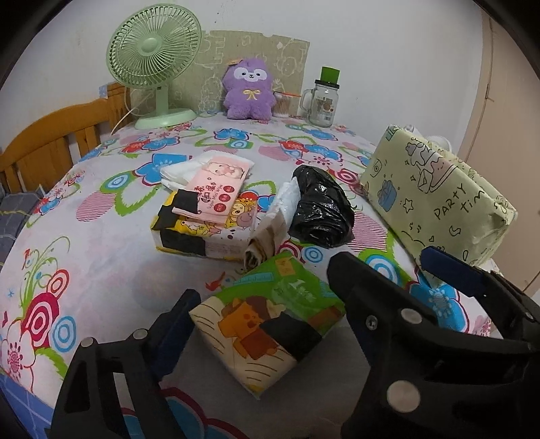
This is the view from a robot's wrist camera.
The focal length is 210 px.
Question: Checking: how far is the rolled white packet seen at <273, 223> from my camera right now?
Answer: approx. 5.4 inches

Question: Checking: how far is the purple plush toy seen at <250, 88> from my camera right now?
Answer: approx. 17.0 inches

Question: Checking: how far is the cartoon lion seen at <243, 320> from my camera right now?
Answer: approx. 3.5 inches

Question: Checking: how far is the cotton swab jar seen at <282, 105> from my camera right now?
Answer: approx. 20.4 inches

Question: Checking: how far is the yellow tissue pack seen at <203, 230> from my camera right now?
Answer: approx. 5.2 inches

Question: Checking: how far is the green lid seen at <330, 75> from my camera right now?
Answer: approx. 16.9 inches

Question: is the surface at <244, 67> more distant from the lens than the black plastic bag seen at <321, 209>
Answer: yes

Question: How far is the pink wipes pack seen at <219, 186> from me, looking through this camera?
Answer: approx. 6.0 inches

